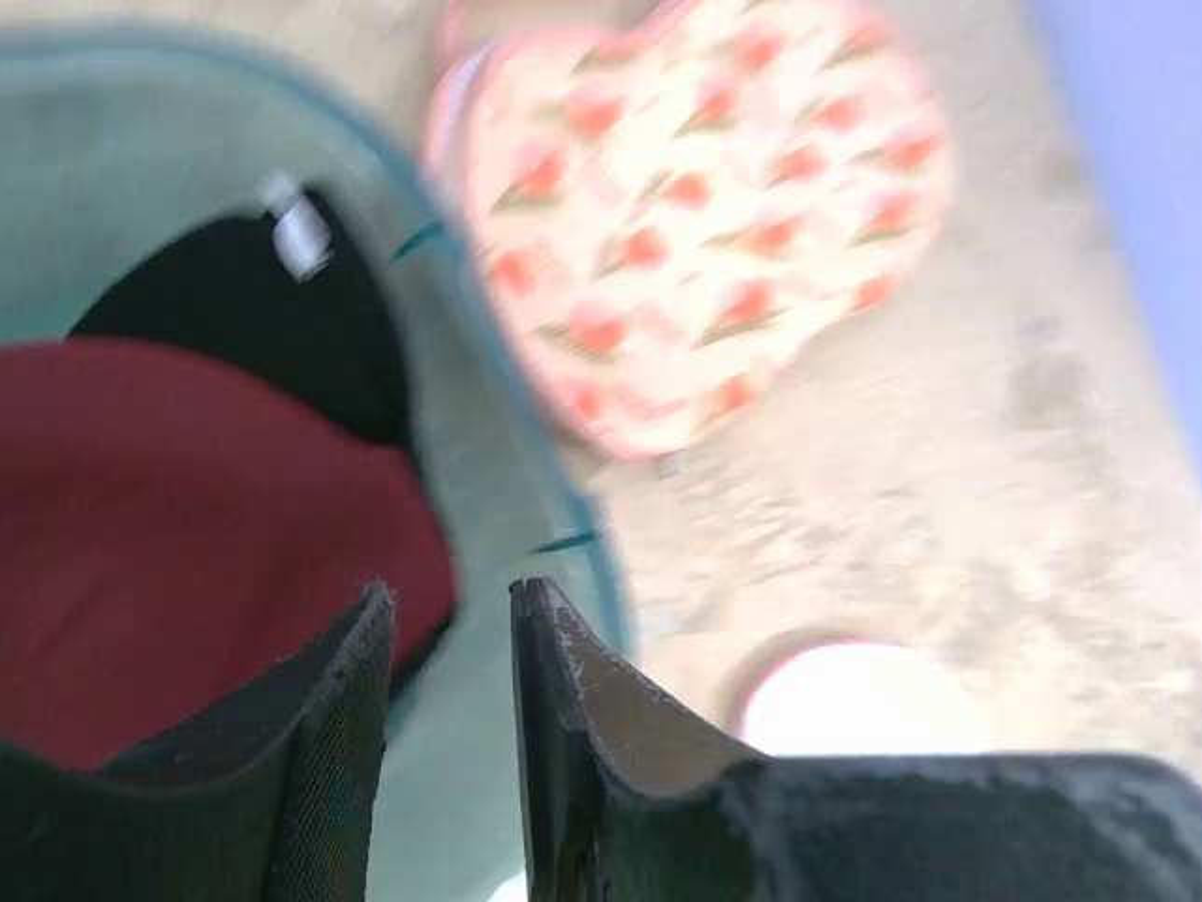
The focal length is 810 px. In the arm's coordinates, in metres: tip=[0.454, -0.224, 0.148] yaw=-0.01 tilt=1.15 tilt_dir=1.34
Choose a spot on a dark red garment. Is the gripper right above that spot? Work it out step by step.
Dark red garment: at (74, 508)
Where the gripper would land: (299, 633)
Error right in the image ~ -0.067 m
Error up in the image ~ 0.018 m
Image right, in the arm's axes = (cos(yaw), sin(yaw)) = (cos(-0.01), sin(-0.01)) = (1.000, -0.010)
Image up, in the arm's axes = (-sin(yaw), cos(yaw)) = (0.010, 1.000)
Move = error right * image right + error up * image up = -0.067 * (1.000, -0.010) + 0.018 * (0.010, 1.000) = (-0.067, 0.019) m
Target = tip + move = (0.454, -0.224) + (-0.067, 0.019) = (0.387, -0.205) m
Length of the move = sqrt((-0.067)**2 + 0.019**2) = 0.070 m
Lined up (within 0.02 m)? 0.070 >= 0.02, so no
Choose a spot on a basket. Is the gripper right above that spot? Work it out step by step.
Basket: at (524, 472)
Where the gripper would land: (299, 633)
Error right in the image ~ 0.047 m
Error up in the image ~ 0.043 m
Image right, in the arm's axes = (cos(yaw), sin(yaw)) = (cos(-0.01), sin(-0.01)) = (1.000, -0.010)
Image up, in the arm's axes = (-sin(yaw), cos(yaw)) = (0.010, 1.000)
Move = error right * image right + error up * image up = 0.047 * (1.000, -0.010) + 0.043 * (0.010, 1.000) = (0.047, 0.043) m
Target = tip + move = (0.454, -0.224) + (0.047, 0.043) = (0.501, -0.181) m
Length of the move = sqrt(0.047**2 + 0.043**2) = 0.064 m
Lined up (within 0.02 m)? 0.064 >= 0.02, so no
